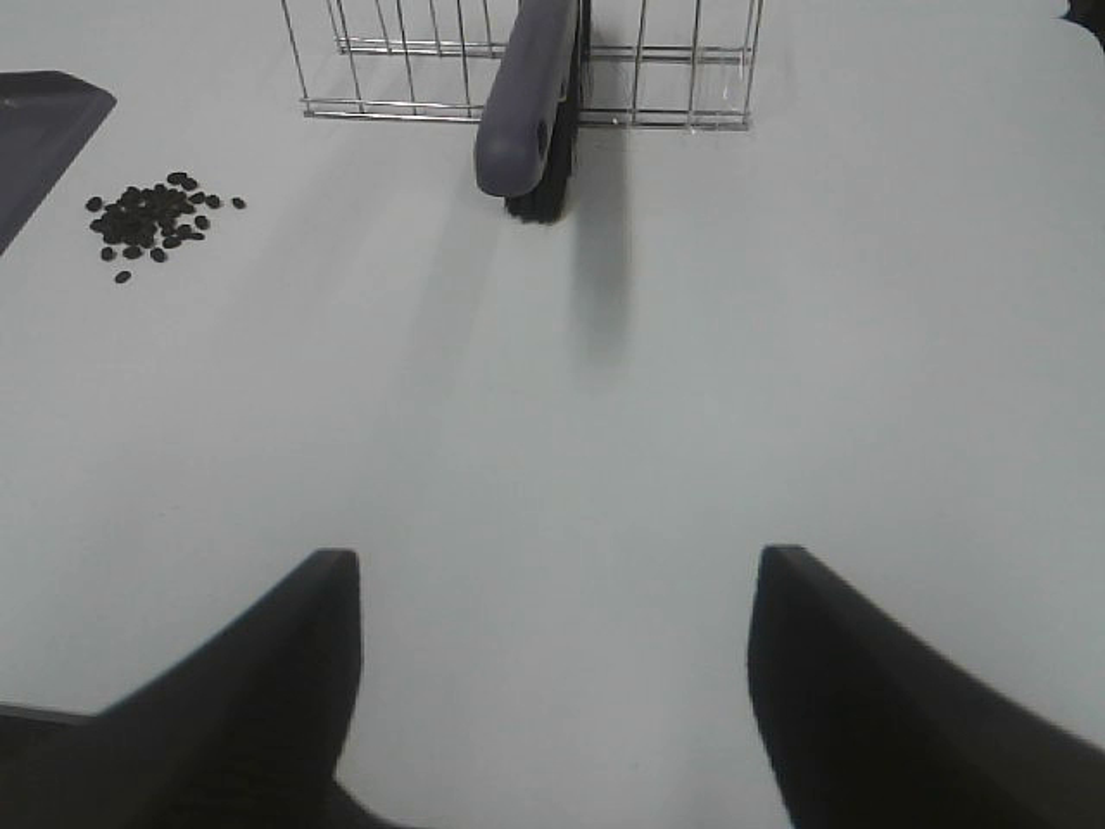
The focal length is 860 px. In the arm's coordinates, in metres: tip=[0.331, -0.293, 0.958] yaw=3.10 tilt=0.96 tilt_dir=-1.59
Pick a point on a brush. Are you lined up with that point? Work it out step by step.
Brush: pixel (532, 95)
Spot straight below the gripper: below the image
Error right in the image ≈ -0.008 m
Error up in the image ≈ 0.262 m
Image right, in the arm's axes = (cos(yaw), sin(yaw)) = (cos(3.10), sin(3.10)) = (-0.999, 0.042)
Image up, in the arm's axes = (-sin(yaw), cos(yaw)) = (-0.042, -0.999)
Move = error right * image right + error up * image up = -0.008 * (-0.999, 0.042) + 0.262 * (-0.042, -0.999) = (-0.003, -0.262) m
New position = tip + move = (0.331, -0.293) + (-0.003, -0.262) = (0.328, -0.555) m
Length of the move = sqrt((-0.003)^2 + (-0.262)^2) = 0.262 m
Lined up (within 0.02 m)? 0.262 >= 0.02, so no
